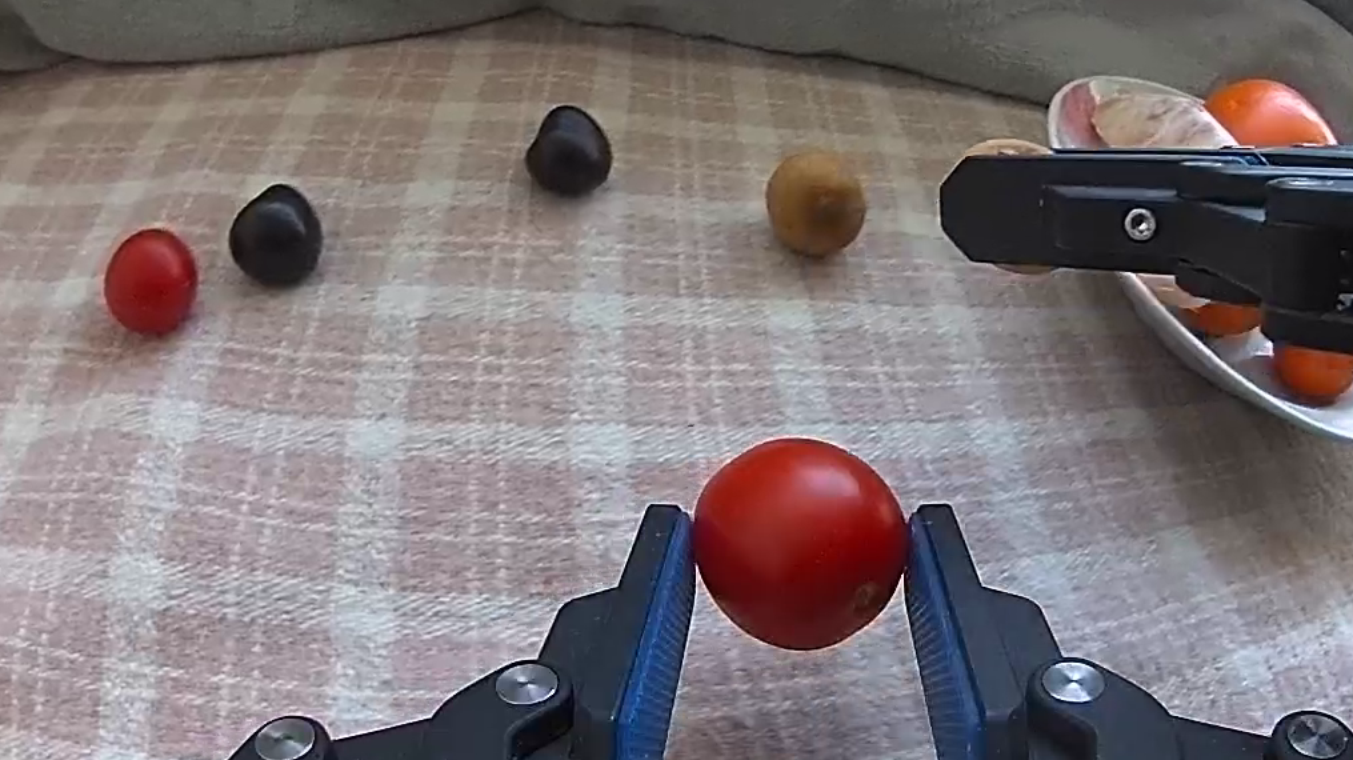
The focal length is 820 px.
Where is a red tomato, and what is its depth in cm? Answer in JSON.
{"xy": [801, 544], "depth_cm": 10.8}
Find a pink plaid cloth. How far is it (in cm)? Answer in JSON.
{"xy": [281, 498], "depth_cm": 13.9}
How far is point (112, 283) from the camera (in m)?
0.140
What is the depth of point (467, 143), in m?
0.221
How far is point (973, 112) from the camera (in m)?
0.312
